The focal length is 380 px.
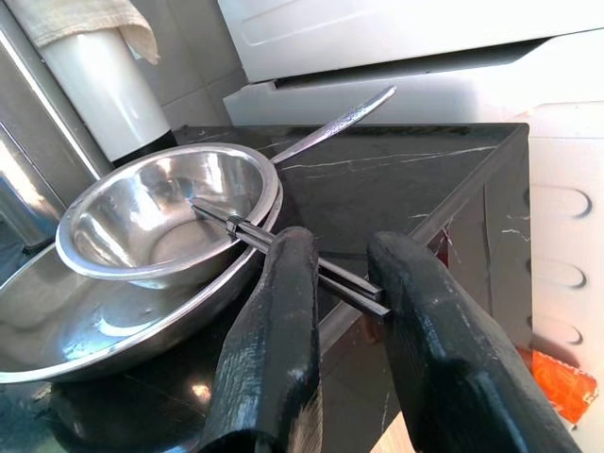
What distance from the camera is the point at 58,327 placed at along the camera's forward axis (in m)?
0.229

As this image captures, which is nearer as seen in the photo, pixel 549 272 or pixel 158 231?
pixel 158 231

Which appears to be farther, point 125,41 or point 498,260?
point 125,41

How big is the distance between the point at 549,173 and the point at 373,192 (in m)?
0.173

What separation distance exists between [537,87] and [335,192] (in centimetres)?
18.1

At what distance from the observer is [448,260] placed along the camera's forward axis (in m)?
0.243

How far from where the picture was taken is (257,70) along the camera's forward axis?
1.788ft

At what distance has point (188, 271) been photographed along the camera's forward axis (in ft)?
0.587

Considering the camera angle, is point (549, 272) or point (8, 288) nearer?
point (8, 288)

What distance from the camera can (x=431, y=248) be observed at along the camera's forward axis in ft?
0.730

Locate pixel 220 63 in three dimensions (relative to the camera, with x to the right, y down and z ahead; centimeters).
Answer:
(-15.0, -29.7, 71.6)

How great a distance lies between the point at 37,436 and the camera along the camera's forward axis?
0.556 feet

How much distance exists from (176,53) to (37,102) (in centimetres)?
38.3

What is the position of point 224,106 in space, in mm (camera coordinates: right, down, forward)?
(-146, -222, 736)

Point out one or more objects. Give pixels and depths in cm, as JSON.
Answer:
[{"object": "wide steel plate", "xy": [57, 330], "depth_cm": 22.6}, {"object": "small steel bowl", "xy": [161, 222], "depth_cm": 25.6}, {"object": "thin dark metal utensil", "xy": [253, 232], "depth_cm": 17.6}]

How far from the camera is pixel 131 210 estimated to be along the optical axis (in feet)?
0.823

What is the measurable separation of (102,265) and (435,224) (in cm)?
18.4

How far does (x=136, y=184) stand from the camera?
251 mm
